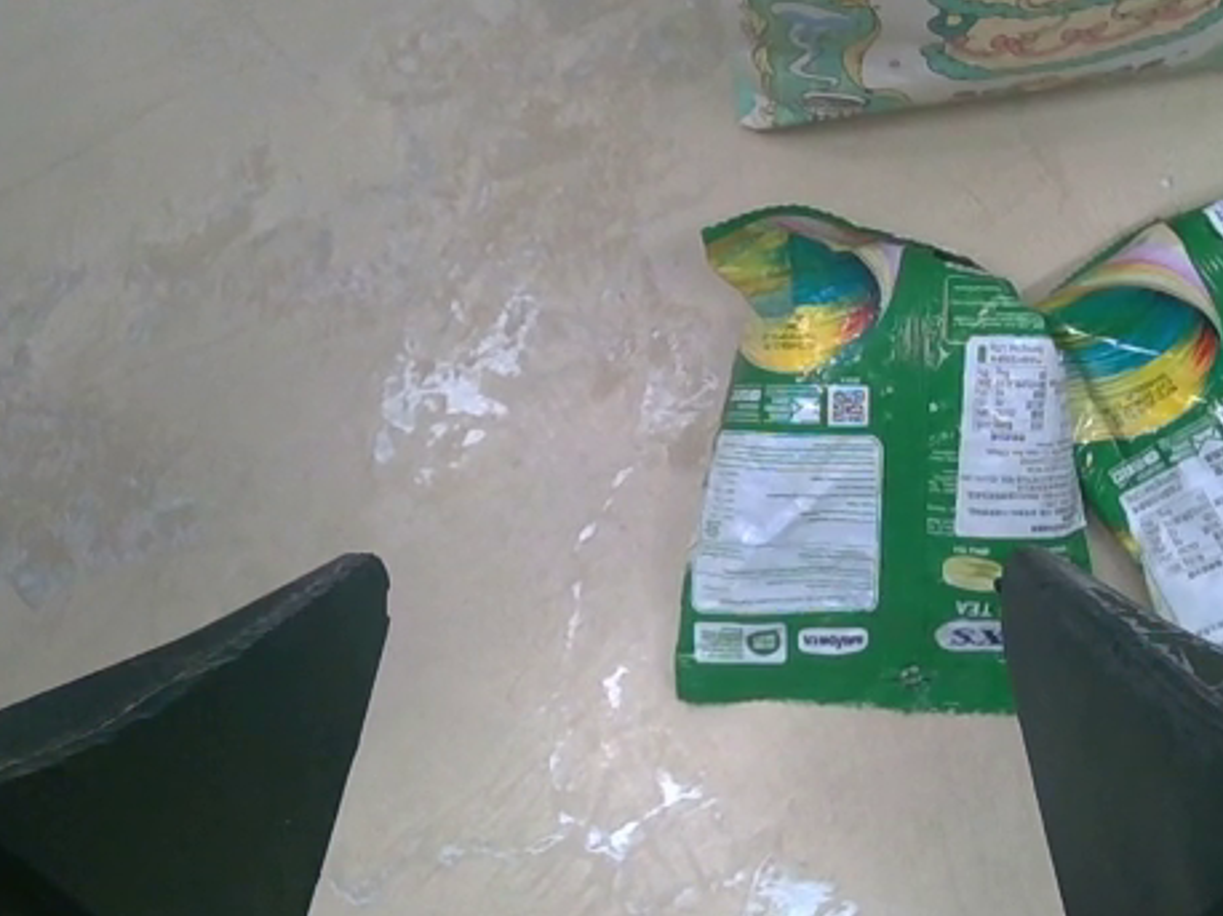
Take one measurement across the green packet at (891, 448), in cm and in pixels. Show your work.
Actual size: about 14.6 cm
Edges: (874, 703), (906, 242)
Size in the image = sqrt((906 - 874)^2 + (703 - 242)^2) = 462 px
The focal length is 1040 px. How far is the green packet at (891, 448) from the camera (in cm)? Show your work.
Distance = focal length * actual size / size in the image = 1040 * 14.6 / 462 = 32.9 cm
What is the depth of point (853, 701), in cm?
33.6
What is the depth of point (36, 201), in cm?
39.5
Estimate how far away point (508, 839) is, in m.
0.34
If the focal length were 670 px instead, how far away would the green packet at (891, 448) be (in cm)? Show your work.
Distance = focal length * actual size / size in the image = 670 * 14.6 / 462 = 21.2 cm
